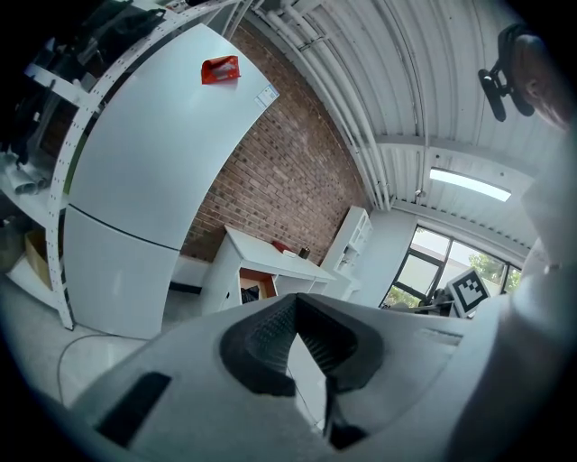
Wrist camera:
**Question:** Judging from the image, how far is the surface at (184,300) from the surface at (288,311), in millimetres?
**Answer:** Around 1383 millimetres, point to point.

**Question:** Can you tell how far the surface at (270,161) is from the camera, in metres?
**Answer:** Around 1.203 metres.

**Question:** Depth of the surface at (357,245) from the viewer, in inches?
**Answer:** Somewhere near 97.8 inches.

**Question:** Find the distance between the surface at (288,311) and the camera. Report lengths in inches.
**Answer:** Close to 3.6 inches.

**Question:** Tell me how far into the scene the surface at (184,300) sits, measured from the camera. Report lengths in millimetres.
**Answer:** Roughly 923 millimetres from the viewpoint.

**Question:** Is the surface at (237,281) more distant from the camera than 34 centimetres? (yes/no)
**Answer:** yes

